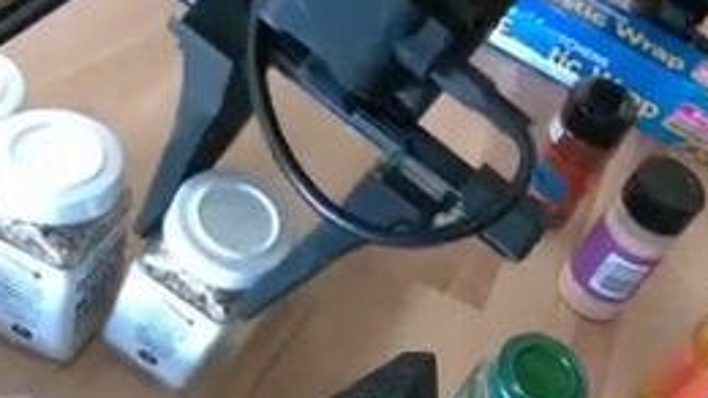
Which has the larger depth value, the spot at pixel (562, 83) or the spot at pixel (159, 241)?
The spot at pixel (562, 83) is the farther one.
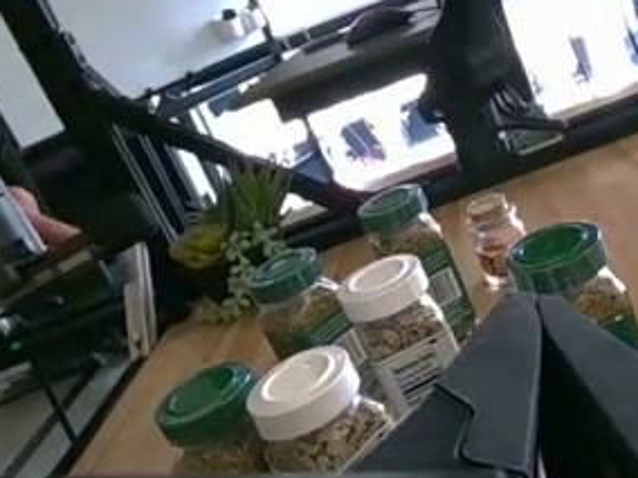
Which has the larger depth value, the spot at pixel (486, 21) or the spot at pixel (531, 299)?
The spot at pixel (486, 21) is the farther one.
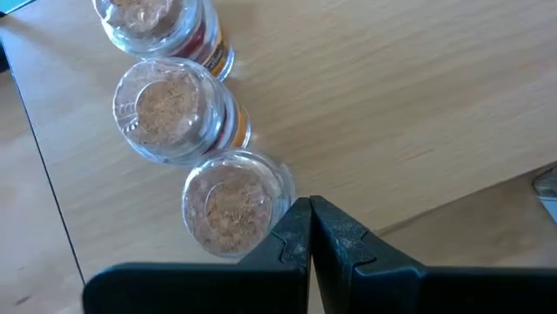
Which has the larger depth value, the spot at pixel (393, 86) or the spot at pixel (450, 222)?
The spot at pixel (450, 222) is the farther one.
